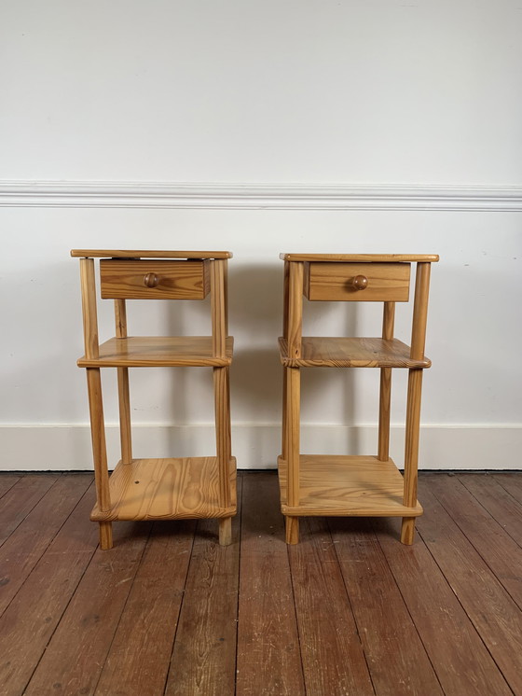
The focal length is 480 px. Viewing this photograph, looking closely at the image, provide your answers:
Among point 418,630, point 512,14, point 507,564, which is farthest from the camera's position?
point 512,14

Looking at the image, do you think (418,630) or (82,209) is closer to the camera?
(418,630)

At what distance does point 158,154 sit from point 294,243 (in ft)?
1.82

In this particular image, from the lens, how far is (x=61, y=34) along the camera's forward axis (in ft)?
5.19

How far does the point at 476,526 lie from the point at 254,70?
1.64 m

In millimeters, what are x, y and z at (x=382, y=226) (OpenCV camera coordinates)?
(433, -433, 1699)

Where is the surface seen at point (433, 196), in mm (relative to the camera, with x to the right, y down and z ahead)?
(606, -531, 1673)

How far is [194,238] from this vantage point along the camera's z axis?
1688mm

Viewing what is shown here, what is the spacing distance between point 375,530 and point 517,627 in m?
0.46

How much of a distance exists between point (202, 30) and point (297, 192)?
0.61m

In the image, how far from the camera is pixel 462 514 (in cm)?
154

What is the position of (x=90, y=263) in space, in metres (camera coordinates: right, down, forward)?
(-0.44, -0.22, 1.23)

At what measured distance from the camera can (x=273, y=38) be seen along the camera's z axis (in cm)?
160

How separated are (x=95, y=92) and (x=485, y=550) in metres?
1.88

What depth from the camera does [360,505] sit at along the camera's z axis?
136cm

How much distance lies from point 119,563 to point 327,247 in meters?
1.20

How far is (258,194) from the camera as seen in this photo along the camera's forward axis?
166 cm

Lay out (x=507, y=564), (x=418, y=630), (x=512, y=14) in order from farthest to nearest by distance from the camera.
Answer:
(x=512, y=14) > (x=507, y=564) > (x=418, y=630)

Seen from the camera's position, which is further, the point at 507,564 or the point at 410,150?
the point at 410,150

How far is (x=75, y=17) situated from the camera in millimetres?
1576

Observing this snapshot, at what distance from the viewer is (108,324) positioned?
68.6 inches

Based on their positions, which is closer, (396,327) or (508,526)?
(508,526)

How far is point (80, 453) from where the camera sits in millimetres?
1802
